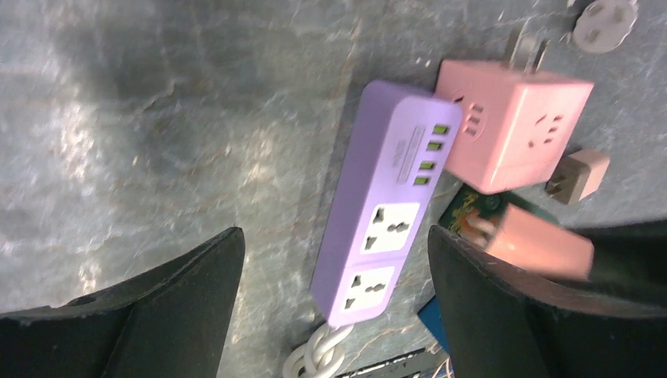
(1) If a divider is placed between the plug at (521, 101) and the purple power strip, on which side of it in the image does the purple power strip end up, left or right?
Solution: left
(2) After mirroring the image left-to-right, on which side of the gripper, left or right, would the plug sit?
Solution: left
